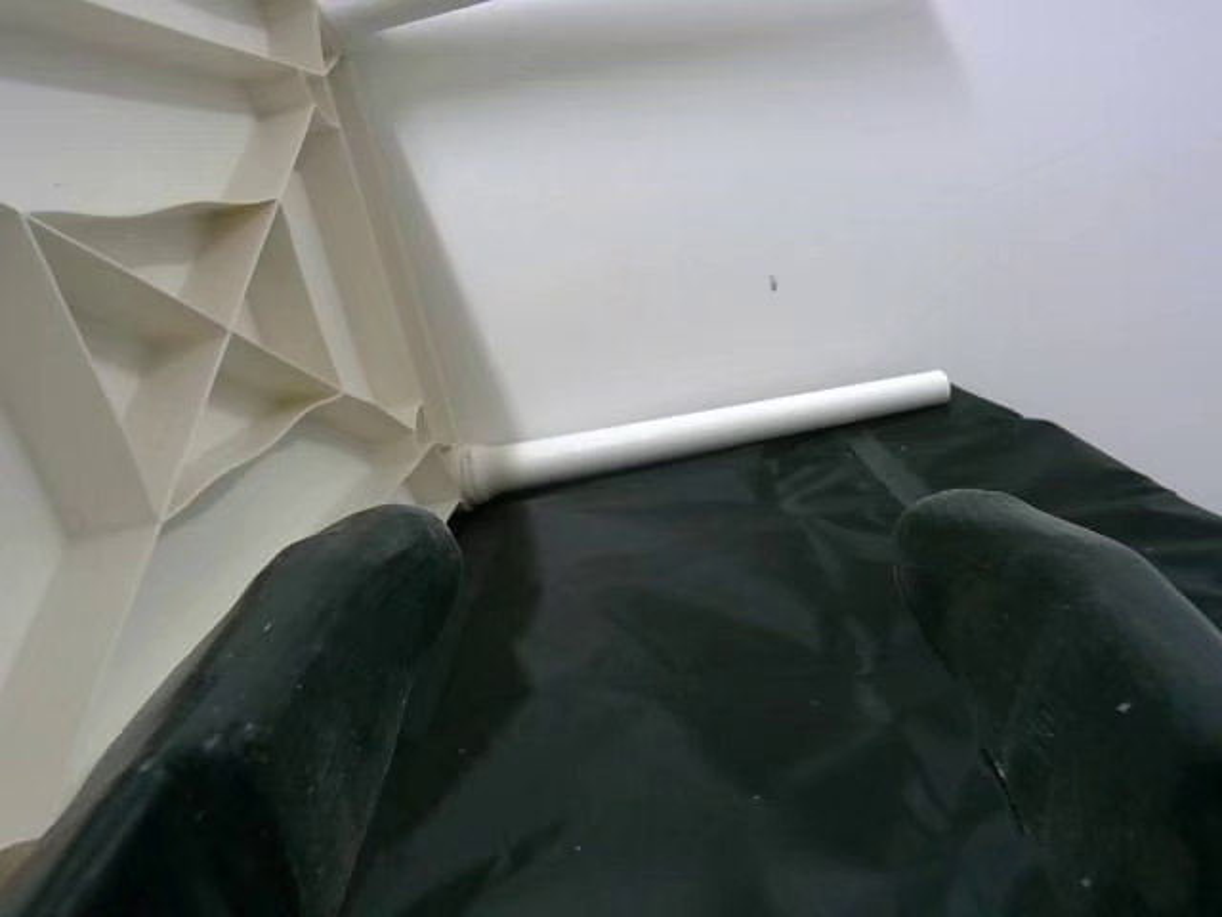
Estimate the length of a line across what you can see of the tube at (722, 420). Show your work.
Actual size ≈ 39.6 cm
Opposite edges: (457, 478), (944, 372)
Apparent size = sqrt((944 - 457)^2 + (478 - 372)^2) = 498 px
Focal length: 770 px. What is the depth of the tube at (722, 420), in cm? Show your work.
Depth = focal length * actual size / apparent size = 770 * 39.6 / 498 = 61.2 cm
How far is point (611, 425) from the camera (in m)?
0.66
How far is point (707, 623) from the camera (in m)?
0.36
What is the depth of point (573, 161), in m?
0.59
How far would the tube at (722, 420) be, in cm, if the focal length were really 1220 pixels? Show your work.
Depth = focal length * actual size / apparent size = 1220 * 39.6 / 498 = 97.0 cm
